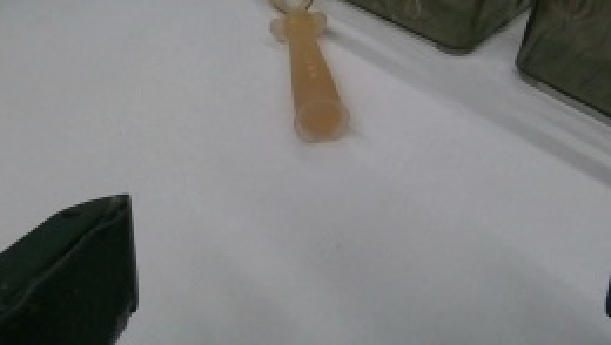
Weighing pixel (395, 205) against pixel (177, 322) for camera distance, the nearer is pixel (177, 322).
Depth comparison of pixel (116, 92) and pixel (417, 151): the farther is pixel (116, 92).
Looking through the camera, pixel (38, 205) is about 18.4cm away.
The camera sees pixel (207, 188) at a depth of 18.4cm.
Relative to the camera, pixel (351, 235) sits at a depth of 16.6cm.
